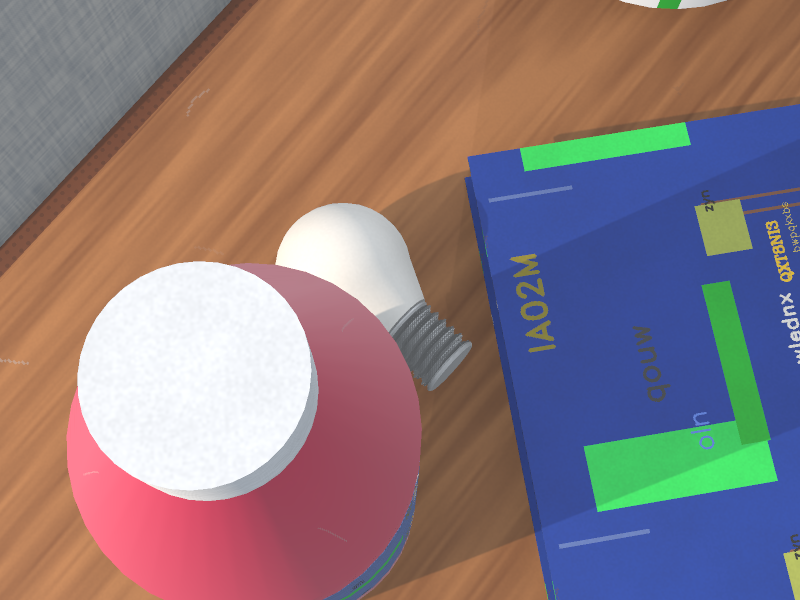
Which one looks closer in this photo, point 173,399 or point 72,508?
point 173,399

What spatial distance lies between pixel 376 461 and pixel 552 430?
0.378ft

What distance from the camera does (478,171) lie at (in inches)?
11.96

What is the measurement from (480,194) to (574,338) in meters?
0.046

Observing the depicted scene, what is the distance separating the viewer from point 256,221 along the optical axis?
0.317 meters

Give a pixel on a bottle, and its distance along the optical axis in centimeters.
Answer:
(232,421), 14.3 centimeters

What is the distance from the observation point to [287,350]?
5.74 inches

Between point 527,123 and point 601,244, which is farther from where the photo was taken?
point 527,123

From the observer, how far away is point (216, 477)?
14.1 cm

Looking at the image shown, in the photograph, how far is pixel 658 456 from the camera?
283mm

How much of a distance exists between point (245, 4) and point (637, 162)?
807mm

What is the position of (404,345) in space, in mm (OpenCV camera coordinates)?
(1, 11, 284)

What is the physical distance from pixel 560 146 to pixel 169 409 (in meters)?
0.186

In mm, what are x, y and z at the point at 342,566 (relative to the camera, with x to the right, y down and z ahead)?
(-9, 43, 182)

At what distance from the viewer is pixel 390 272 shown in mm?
282

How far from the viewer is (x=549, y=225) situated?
30.0 centimetres

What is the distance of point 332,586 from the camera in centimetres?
18.3

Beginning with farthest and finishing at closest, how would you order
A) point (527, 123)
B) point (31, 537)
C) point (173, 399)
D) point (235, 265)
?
point (527, 123)
point (31, 537)
point (235, 265)
point (173, 399)
